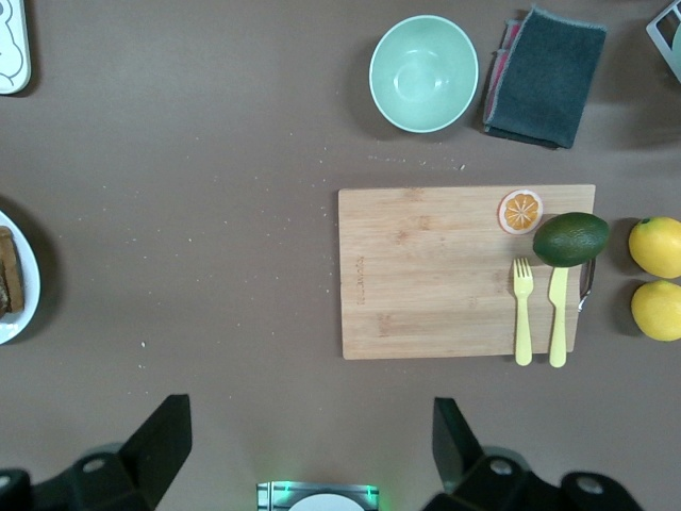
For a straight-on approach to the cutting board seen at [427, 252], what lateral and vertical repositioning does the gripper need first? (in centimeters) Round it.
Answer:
12 to the right, 2 up
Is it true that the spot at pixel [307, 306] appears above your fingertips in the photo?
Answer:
Yes.
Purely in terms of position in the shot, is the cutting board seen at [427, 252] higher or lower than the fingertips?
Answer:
Higher.
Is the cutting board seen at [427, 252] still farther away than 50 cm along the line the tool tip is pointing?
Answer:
No.
